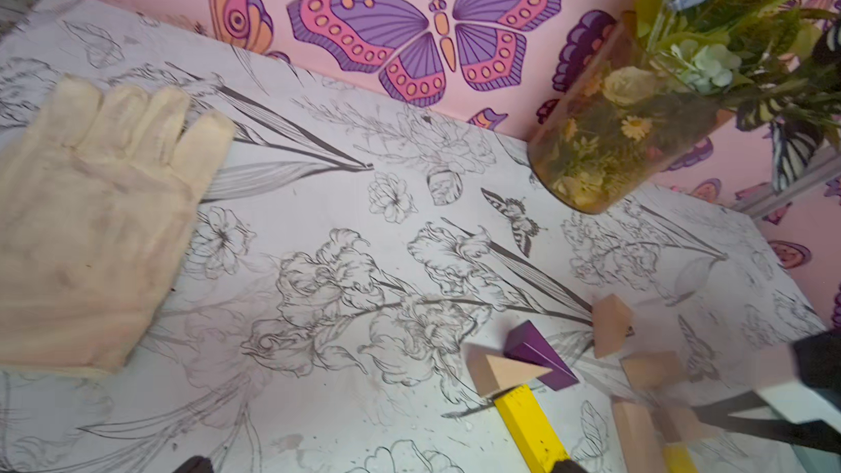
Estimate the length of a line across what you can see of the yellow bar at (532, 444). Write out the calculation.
Physical size ≈ 3.2 cm
Opposite edges: (520, 451), (554, 432)
Size in pixels = √((554 − 520)² + (451 − 432)²) = 39 px
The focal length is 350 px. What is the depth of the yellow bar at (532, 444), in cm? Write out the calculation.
Depth = focal length × physical size / size in pixels = 350 × 3.2 / 39 = 28.7 cm
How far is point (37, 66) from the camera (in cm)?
29.8
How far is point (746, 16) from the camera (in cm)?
33.0
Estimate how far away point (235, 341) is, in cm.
24.5
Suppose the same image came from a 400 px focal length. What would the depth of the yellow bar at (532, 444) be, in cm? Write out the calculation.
Depth = focal length × physical size / size in pixels = 400 × 3.2 / 39 = 32.8 cm
